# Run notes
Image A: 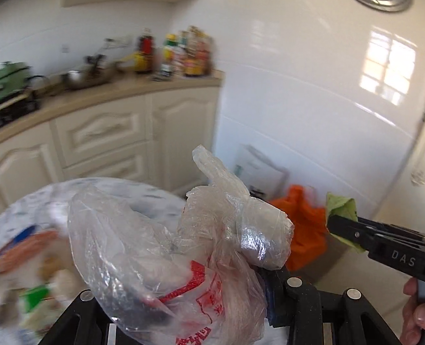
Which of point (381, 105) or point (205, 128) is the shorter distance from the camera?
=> point (381, 105)
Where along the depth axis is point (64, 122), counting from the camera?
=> around 57.7 cm
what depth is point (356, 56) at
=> around 47.3 cm
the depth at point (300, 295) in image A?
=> around 6.0 cm
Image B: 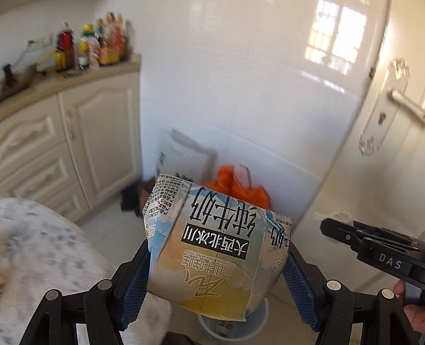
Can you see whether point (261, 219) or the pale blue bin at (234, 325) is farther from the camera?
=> the pale blue bin at (234, 325)
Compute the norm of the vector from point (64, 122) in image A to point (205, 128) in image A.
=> around 70.1 cm
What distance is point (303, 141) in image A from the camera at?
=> around 75.1 cm
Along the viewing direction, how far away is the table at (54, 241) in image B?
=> around 20.5 cm
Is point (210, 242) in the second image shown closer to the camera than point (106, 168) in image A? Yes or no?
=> yes
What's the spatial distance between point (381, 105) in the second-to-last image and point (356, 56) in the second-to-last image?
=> around 18.3 cm
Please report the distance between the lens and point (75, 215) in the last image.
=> around 91.8 cm
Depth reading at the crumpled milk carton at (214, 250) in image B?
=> around 8.9 cm
